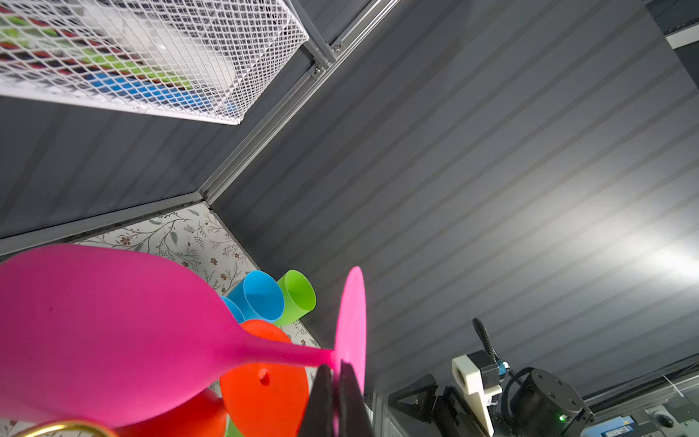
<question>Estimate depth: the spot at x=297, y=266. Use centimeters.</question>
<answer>About 76.7 centimeters from the camera.</answer>
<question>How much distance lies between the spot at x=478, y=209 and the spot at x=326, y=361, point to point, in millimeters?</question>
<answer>Straight line: 631 millimeters.</answer>
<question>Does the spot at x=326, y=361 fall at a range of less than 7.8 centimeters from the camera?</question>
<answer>no</answer>
